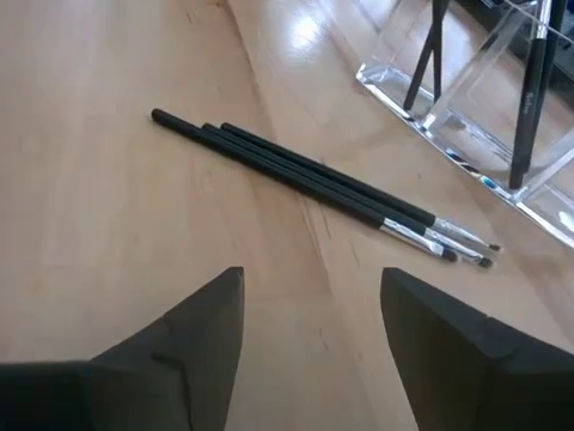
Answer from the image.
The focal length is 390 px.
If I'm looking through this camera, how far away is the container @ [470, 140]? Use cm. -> 26.3
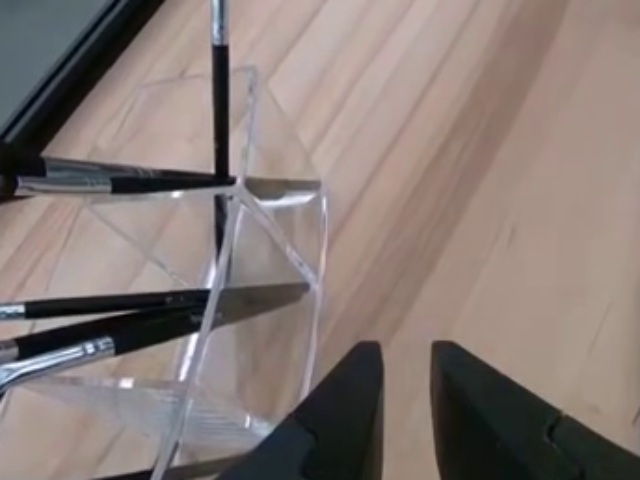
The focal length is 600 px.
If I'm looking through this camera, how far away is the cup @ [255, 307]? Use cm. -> 23.8
